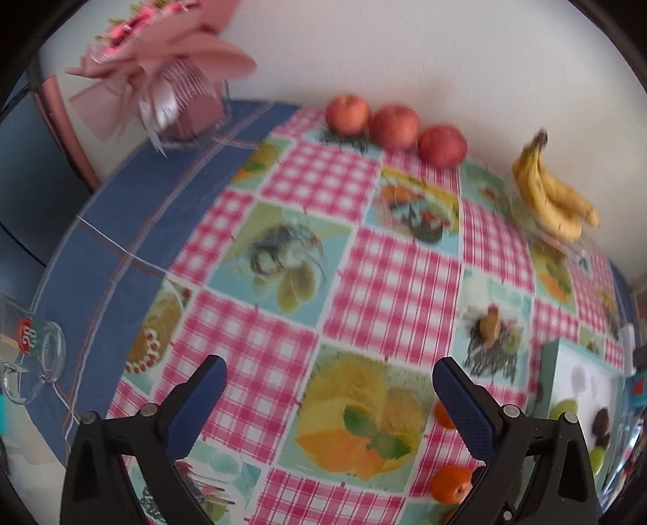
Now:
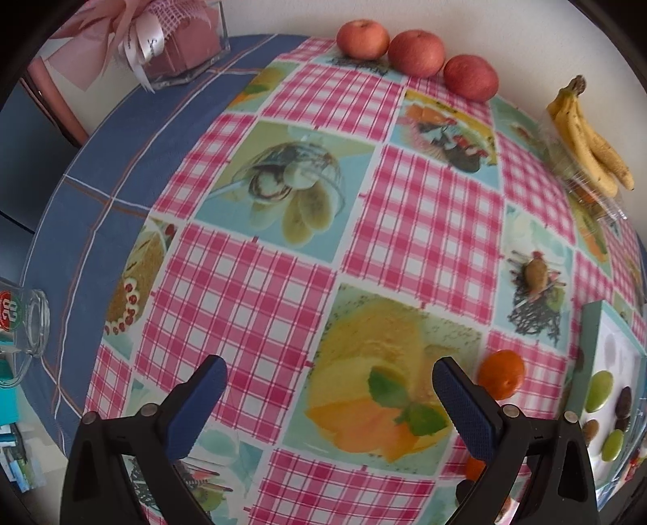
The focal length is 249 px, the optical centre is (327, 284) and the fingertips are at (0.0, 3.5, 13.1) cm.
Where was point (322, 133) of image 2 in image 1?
[309, 216]
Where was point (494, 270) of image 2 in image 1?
[449, 326]
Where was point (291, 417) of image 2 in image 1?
[284, 443]
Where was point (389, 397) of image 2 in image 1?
[360, 428]
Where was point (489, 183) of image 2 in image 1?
[449, 251]
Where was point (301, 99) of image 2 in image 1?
[292, 181]
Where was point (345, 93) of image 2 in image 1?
[329, 175]
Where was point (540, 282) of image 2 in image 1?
[492, 333]
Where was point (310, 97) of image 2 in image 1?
[300, 178]
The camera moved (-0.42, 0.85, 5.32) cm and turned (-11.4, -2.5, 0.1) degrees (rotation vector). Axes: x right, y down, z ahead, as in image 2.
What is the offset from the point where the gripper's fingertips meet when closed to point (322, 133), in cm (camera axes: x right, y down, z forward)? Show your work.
Match in image 1: (309, 216)
Lens distortion: too large to triangulate
Depth by eye ≈ 18.8 cm
Right of the camera ≈ -0.4 cm
Down from the camera ≈ -13.2 cm
From the fingertips = (right, down, depth) - fingertips = (-0.4, -13.2, 18.8) - (0.0, 3.5, 13.1) = (-0.4, -16.7, 5.7) cm
Between the fingers? no
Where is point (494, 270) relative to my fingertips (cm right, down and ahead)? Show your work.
Match in image 1: (449, 326)
Lens distortion: too large to triangulate
Depth by eye ≈ 16.7 cm
Right of the camera ≈ 13.4 cm
Down from the camera ≈ -1.1 cm
From the fingertips = (right, down, depth) - fingertips = (13.4, -1.1, 16.7) - (0.0, 3.5, 13.1) = (13.4, -4.6, 3.6) cm
Between the fingers? no
